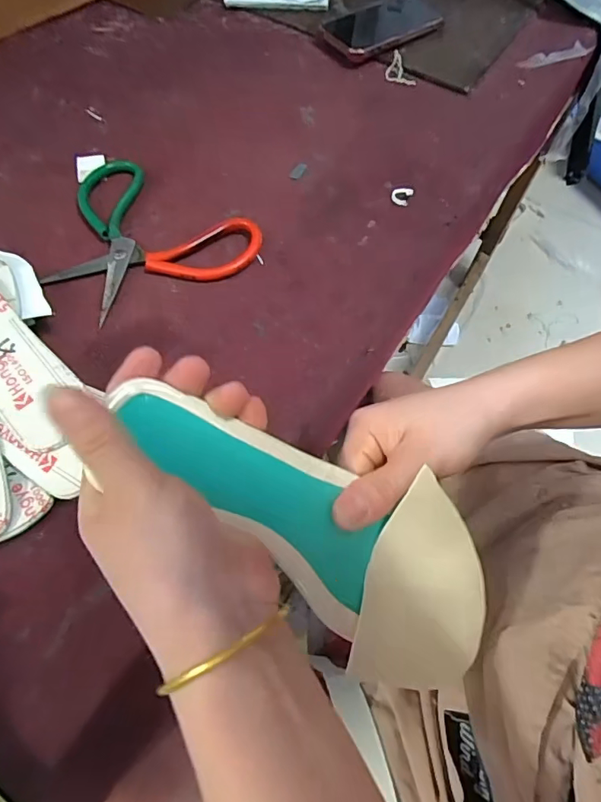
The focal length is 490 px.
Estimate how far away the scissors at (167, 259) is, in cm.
43.5
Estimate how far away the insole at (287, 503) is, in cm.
24.8
